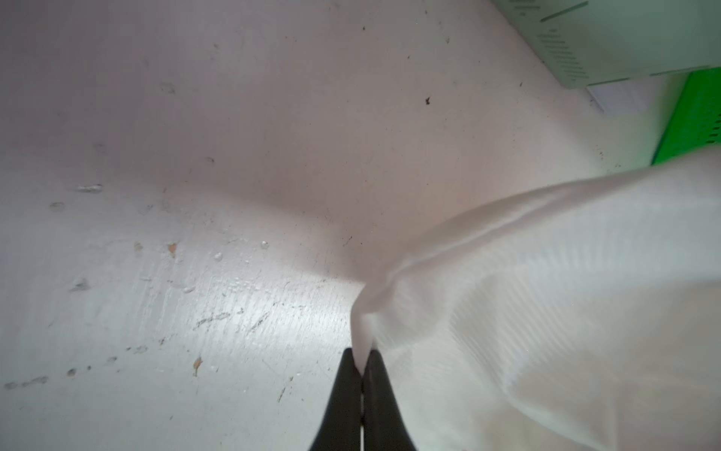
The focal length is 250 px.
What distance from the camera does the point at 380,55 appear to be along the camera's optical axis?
136 mm

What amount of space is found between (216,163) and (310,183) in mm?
44

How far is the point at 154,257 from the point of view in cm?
11.3

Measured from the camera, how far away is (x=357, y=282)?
16.7 centimetres

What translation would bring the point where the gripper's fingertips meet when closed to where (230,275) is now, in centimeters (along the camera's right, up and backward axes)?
(-6.8, 2.5, -3.5)

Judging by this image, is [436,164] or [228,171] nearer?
[228,171]

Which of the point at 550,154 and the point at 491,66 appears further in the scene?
the point at 550,154

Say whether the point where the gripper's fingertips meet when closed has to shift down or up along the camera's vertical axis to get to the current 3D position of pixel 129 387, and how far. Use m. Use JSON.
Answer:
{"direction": "down", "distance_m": 0.025}

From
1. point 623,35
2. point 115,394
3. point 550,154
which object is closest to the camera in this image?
point 115,394

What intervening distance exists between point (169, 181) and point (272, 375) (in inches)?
4.65

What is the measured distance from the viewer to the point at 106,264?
0.349 feet

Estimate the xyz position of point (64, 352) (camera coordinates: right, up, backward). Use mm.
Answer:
(-127, -52, -107)

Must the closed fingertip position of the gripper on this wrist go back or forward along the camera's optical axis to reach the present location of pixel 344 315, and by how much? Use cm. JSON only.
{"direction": "forward", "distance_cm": 7.4}

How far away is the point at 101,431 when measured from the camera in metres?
0.12

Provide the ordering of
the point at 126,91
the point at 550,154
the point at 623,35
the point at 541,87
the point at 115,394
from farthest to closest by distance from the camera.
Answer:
1. the point at 550,154
2. the point at 541,87
3. the point at 623,35
4. the point at 115,394
5. the point at 126,91

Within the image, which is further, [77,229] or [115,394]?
[115,394]

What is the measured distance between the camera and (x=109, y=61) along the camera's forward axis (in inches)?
3.62

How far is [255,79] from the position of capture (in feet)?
0.37

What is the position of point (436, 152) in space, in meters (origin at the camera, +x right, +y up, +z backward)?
(0.050, 0.043, -0.169)

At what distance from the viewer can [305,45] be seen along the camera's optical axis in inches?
4.69

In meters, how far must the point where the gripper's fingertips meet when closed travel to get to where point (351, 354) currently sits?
0.01

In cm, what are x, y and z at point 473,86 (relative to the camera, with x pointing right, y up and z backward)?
(7.5, 8.6, -16.9)

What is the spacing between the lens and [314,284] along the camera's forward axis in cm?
15.3

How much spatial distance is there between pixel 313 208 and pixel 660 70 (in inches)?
9.34

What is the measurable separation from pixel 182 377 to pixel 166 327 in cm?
3.0

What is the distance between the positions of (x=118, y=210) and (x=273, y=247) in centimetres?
6.4

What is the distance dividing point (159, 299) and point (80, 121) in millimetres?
74
